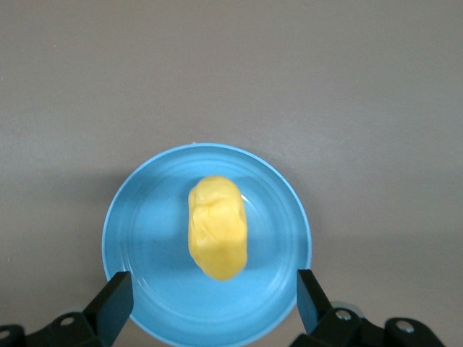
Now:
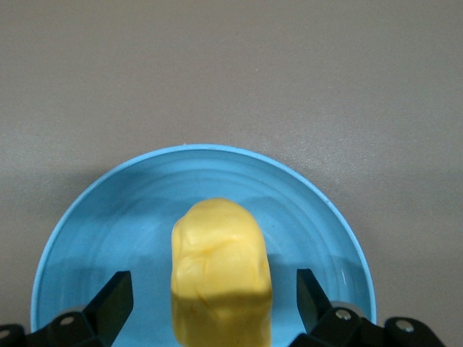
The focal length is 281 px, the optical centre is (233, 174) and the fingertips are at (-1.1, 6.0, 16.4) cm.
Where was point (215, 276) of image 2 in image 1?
[215, 217]
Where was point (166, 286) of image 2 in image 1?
[184, 232]
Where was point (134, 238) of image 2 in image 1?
[162, 203]
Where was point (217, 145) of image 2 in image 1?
[215, 143]
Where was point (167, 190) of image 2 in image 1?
[183, 172]
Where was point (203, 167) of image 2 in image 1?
[206, 157]
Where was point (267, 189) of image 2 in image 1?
[247, 171]
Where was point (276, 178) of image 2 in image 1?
[253, 164]
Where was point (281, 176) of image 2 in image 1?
[255, 163]
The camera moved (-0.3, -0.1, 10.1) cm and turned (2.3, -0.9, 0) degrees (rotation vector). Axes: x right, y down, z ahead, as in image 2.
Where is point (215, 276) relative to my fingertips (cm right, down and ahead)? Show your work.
Match in image 1: (215, 217)
Lens distortion: small
Without the rotation = (215, 217) rotated by (-2.3, 0.9, 0) degrees = (219, 229)
Shift in y = 229 - 276 = -47 px
Pixels from centre = 229 - 174 = 55 px
Depth = (focal length · move down - pixels from centre · move ahead) / shift = (281 · (-0.1) - 55 · 10.1) / (-47) = (-28.1 - 555.5) / (-47) = -583.6 / (-47) = 12.4 cm
Right of the camera = (x - centre x) · depth / focal length = (215 - 233) · 12.4 / 281 = -0.8 cm
Down from the camera = (y - centre y) · depth / focal length = (276 - 174) · 12.4 / 281 = 4.5 cm
From the fingertips = (right, down, depth) - fingertips = (-0.8, 4.5, 12.4) - (-1.1, 6.0, 16.4) = (0.3, -1.5, -4.0) cm
Between the fingers? no
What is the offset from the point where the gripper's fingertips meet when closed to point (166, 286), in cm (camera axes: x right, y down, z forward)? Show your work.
Match in image 1: (184, 232)
Lens distortion: small
Without the rotation = (184, 232) rotated by (-2.3, 0.9, 0) degrees = (188, 244)
Shift in y = 244 - 286 = -42 px
Pixels from centre = 244 - 174 = 70 px
Depth = (focal length · move down - pixels from centre · move ahead) / shift = (281 · (-0.1) - 70 · 10.1) / (-42) = (-28.1 - 707) / (-42) = -735.1 / (-42) = 17.5 cm
Right of the camera = (x - centre x) · depth / focal length = (166 - 233) · 17.5 / 281 = -4.2 cm
Down from the camera = (y - centre y) · depth / focal length = (286 - 174) · 17.5 / 281 = 7.0 cm
From the fingertips = (right, down, depth) - fingertips = (-4.2, 7.0, 17.5) - (-1.1, 6.0, 16.4) = (-3.1, 1.0, 1.1) cm
Between the fingers? maybe
